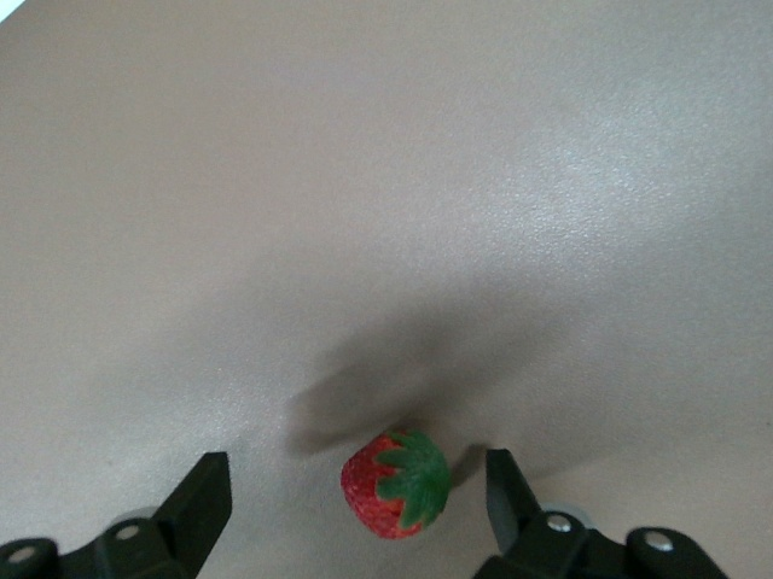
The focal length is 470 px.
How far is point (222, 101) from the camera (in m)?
0.17
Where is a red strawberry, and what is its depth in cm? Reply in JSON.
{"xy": [395, 481], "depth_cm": 14.0}
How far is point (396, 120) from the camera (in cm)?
15.8
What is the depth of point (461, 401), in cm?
15.9
